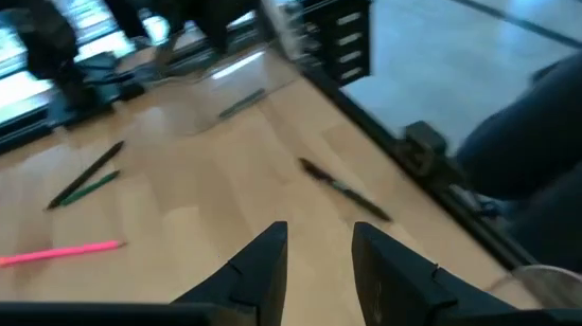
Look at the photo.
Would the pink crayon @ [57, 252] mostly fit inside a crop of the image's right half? No.
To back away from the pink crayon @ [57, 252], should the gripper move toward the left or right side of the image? Right.
